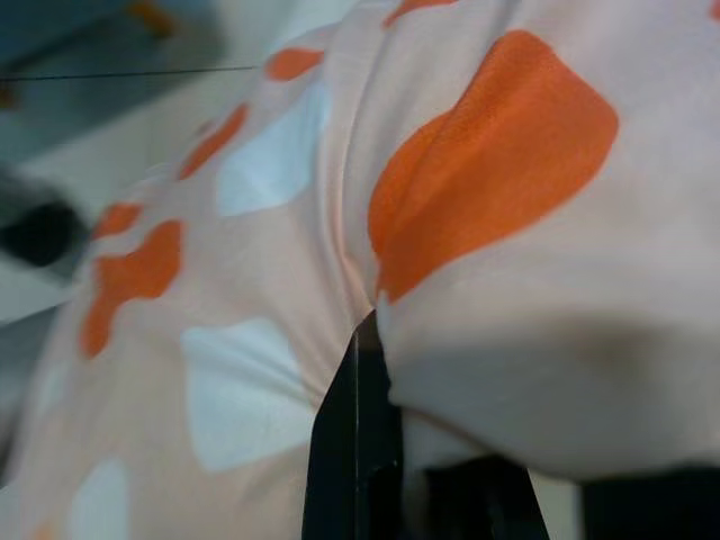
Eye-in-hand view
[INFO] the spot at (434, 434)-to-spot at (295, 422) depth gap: 3.4 centimeters.
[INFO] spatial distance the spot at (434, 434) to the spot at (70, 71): 108.6 centimeters.
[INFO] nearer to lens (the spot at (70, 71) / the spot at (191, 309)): The spot at (191, 309).
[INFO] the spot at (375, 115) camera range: 10.9 centimeters.
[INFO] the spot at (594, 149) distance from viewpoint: 6.9 centimeters.
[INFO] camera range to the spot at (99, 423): 11.5 centimeters.
